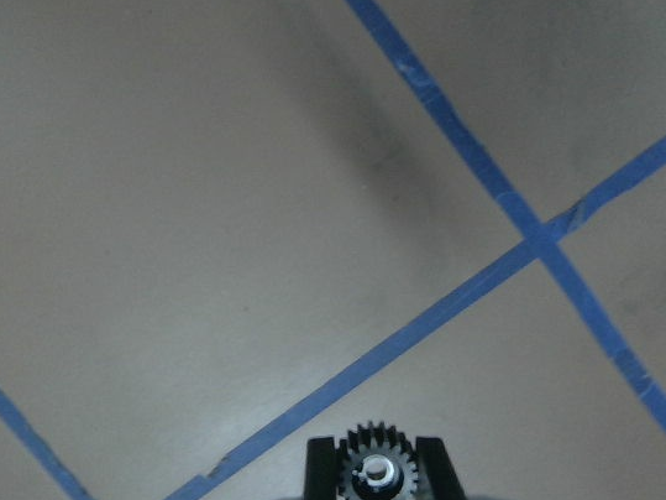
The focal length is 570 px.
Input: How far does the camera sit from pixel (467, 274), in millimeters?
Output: Pixel (467, 274) is at a depth of 255 mm.
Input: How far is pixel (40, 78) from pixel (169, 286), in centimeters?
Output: The Euclidean distance from pixel (40, 78) to pixel (169, 286) measures 10.5 cm.
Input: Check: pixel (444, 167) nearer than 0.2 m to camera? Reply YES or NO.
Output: NO
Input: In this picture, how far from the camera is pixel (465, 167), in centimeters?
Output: Relative to the camera, pixel (465, 167) sits at a depth of 24.9 cm.
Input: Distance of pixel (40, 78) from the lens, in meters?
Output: Pixel (40, 78) is at a depth of 0.250 m.
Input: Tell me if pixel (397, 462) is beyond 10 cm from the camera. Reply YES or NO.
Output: YES
